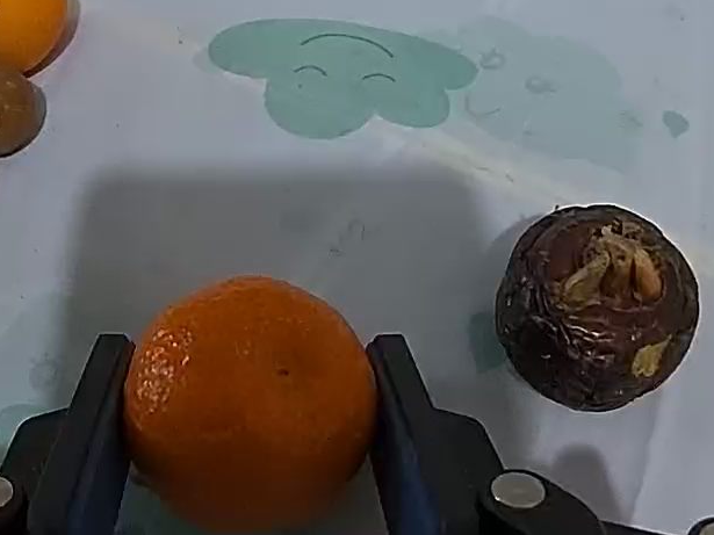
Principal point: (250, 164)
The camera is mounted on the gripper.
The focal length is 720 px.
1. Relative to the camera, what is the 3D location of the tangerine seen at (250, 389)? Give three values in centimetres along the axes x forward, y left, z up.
(9.3, 0.0, -2.9)
